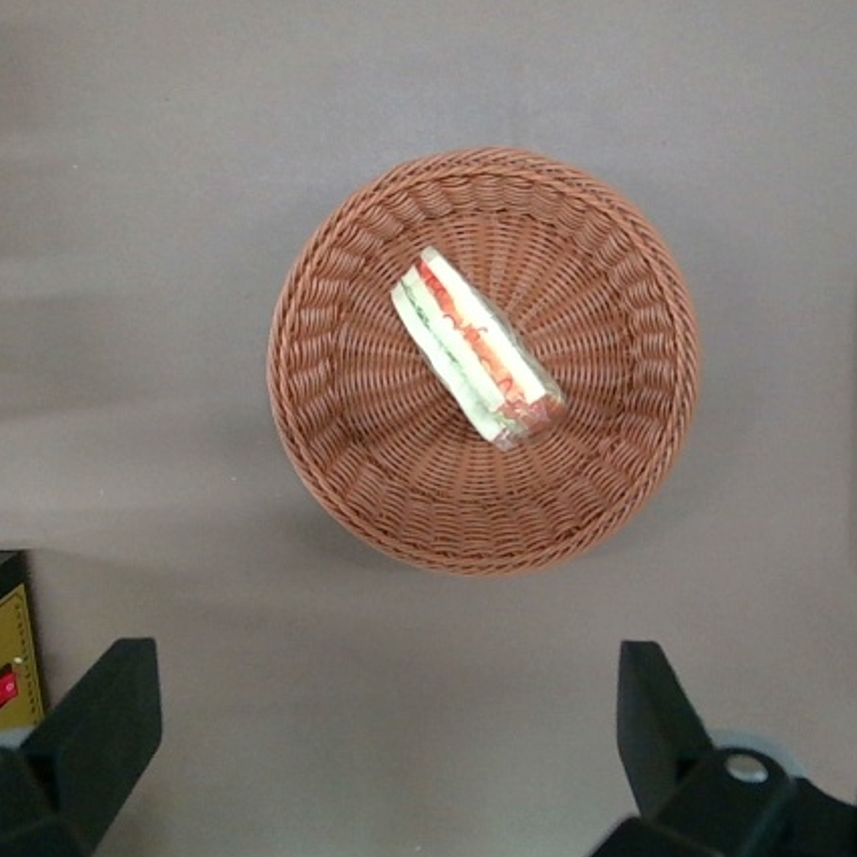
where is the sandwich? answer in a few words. in the basket
how far left or right do the fingers have to go to be in line with the sandwich located at (472,343)
Answer in centimeters. Use signs: + is right. 2.6
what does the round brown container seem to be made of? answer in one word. wicker
Operator check: the basket located at (349,454) left or right of TCP? left
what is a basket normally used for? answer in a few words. holding or carrying things
